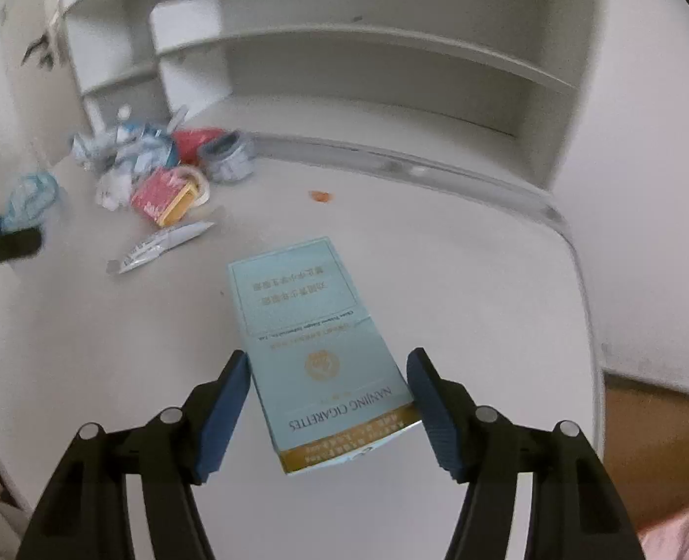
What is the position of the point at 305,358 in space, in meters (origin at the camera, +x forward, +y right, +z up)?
(0.106, -0.014, -0.028)

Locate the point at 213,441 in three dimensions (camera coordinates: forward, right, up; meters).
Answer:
(0.067, -0.035, -0.043)

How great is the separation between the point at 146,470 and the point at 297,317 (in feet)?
0.260

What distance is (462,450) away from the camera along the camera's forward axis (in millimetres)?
61

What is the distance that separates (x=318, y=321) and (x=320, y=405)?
1.32 inches

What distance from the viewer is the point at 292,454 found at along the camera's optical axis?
0.272 feet

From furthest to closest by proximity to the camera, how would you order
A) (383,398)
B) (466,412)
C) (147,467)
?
(383,398)
(466,412)
(147,467)

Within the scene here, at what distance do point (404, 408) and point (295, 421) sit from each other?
3.7cm

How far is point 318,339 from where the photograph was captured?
11.1 centimetres

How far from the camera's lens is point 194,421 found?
0.067m

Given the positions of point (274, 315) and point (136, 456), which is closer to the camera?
point (136, 456)

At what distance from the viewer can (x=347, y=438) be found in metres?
0.089

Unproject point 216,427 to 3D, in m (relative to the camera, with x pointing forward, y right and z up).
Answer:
(0.071, -0.035, -0.041)

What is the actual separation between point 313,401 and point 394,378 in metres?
0.031

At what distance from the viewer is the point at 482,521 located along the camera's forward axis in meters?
0.038

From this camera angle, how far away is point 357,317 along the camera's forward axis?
0.396 feet

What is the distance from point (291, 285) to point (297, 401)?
49 millimetres

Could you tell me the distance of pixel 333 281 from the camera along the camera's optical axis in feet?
0.428

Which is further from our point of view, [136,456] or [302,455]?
[302,455]

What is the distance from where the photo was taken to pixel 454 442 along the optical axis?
6.5 centimetres

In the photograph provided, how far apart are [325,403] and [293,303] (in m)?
0.043

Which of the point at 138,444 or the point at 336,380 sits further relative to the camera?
the point at 336,380

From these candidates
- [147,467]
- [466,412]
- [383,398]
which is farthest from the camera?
[383,398]
